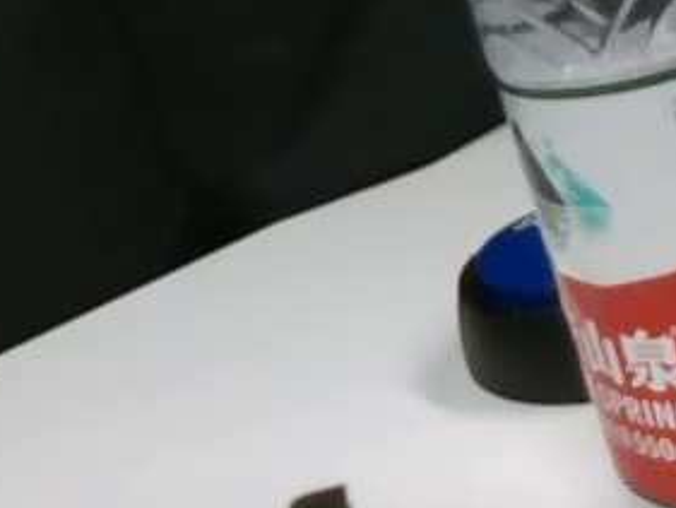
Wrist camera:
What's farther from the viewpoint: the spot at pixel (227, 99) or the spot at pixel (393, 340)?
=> the spot at pixel (227, 99)
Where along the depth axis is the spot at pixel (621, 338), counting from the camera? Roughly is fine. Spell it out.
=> two hundred seventy-eight millimetres
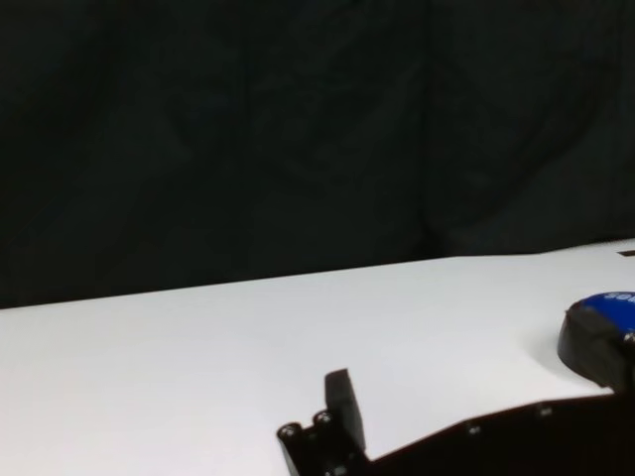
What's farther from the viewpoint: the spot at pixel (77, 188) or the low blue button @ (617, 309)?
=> the spot at pixel (77, 188)
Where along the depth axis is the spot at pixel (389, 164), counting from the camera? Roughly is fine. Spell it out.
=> five hundred fifty-one millimetres
